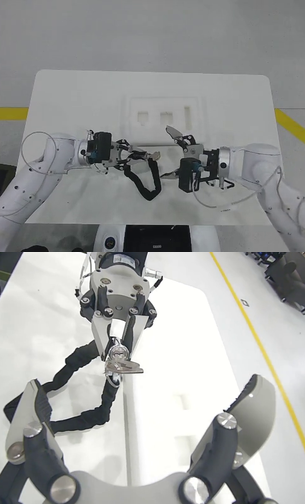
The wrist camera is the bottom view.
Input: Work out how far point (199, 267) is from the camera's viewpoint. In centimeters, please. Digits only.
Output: 220.4
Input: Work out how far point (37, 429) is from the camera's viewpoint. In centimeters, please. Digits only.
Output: 7.5
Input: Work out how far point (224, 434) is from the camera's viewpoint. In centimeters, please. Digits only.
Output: 7.7
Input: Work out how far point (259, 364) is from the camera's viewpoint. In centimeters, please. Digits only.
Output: 180.1
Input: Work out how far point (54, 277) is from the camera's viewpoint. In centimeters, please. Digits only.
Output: 40.6
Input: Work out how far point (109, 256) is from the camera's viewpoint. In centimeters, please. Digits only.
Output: 22.4
